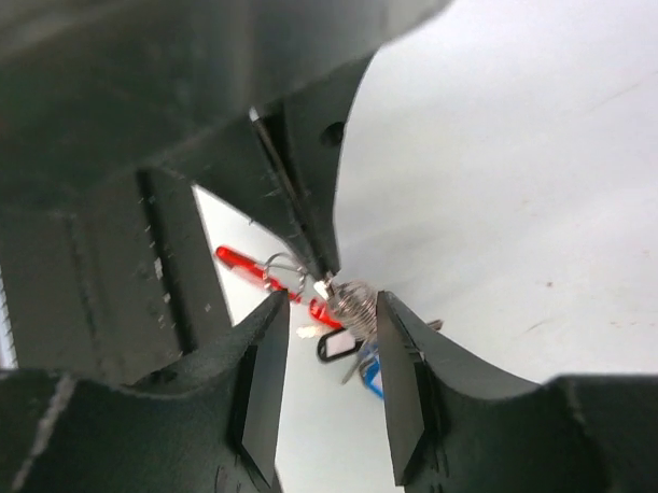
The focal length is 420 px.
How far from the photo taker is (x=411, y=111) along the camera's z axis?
36.9 cm

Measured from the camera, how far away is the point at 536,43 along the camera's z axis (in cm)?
38.6

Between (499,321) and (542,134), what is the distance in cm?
17.1

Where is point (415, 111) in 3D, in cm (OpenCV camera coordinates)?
(7.6, -11.9, 36.9)

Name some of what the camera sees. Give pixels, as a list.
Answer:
- keyring [355,300]

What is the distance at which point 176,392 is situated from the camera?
0.06m

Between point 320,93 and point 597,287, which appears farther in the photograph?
point 597,287

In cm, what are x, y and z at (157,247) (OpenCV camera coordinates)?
(-13.8, 0.0, 34.1)

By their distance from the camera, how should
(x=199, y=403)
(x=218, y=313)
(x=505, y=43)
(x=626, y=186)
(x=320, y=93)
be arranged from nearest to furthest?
(x=199, y=403)
(x=320, y=93)
(x=218, y=313)
(x=626, y=186)
(x=505, y=43)

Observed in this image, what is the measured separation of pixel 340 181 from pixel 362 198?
2.3 cm

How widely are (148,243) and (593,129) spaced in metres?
0.40

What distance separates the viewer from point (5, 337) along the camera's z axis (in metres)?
0.32

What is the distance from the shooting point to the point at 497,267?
1.123 ft

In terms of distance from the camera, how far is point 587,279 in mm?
341

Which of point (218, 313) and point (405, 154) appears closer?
point (218, 313)

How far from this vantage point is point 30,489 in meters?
0.03

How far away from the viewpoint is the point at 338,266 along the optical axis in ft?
0.59

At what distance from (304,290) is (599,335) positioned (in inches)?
9.45
